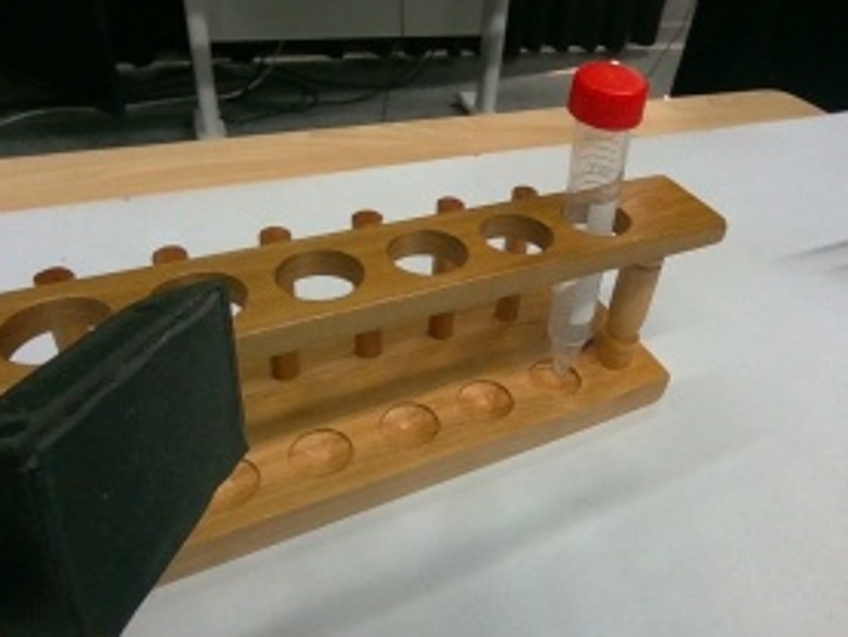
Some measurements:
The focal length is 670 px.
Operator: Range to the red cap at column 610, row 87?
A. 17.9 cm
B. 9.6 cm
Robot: A
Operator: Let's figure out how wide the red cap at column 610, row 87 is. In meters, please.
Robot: 0.020 m
